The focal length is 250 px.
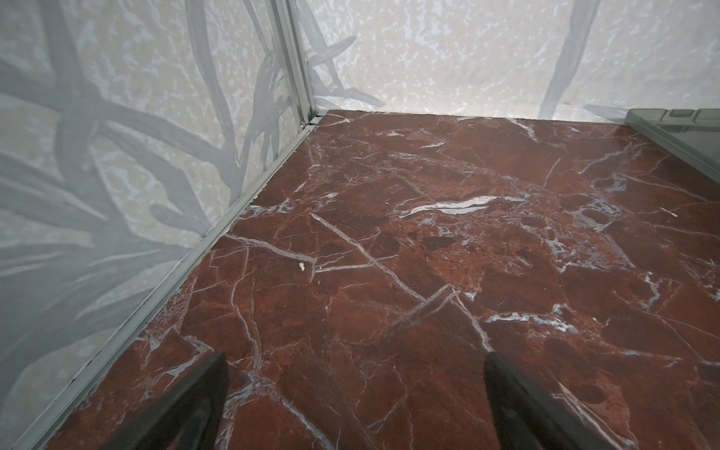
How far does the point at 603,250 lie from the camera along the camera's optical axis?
0.667 feet

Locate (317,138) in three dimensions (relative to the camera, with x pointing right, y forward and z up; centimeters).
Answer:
(-6.2, 37.6, 11.9)

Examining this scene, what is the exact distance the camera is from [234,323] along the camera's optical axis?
19.4cm

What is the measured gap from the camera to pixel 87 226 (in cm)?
22.5

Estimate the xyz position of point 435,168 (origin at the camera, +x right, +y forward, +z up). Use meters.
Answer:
(0.091, 0.299, 0.061)

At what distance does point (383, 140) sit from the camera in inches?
13.89

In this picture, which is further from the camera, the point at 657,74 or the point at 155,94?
the point at 657,74

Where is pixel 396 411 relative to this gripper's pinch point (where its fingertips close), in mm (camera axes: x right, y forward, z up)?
(22, 53, -52)

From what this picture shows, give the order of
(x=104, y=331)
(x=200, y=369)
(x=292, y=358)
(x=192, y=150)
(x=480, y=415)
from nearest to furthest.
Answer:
(x=200, y=369) < (x=480, y=415) < (x=292, y=358) < (x=104, y=331) < (x=192, y=150)

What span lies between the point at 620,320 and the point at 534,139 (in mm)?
222

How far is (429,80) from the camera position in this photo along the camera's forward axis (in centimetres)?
39.3

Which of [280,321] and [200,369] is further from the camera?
[280,321]

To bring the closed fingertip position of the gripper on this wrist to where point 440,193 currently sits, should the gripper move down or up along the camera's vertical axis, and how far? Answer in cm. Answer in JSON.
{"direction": "up", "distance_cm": 8.1}

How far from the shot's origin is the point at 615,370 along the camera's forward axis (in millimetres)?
150

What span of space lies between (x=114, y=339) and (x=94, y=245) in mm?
88

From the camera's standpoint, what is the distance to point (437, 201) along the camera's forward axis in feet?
0.86

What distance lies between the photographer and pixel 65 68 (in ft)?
0.64

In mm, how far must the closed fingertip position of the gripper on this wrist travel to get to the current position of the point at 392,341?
87

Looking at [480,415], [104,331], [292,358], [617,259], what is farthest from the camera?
[104,331]

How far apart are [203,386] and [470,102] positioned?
0.45 meters

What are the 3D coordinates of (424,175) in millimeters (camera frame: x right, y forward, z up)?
(75, 292, 52)

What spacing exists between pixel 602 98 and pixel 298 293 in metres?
0.45

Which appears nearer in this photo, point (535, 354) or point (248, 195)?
point (535, 354)

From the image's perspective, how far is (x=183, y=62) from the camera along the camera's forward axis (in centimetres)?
27.8

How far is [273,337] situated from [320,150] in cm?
24.1

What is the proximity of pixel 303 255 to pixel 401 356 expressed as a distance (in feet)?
0.38

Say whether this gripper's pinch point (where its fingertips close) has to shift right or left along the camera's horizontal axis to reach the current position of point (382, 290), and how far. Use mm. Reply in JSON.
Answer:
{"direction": "right", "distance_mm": 19}
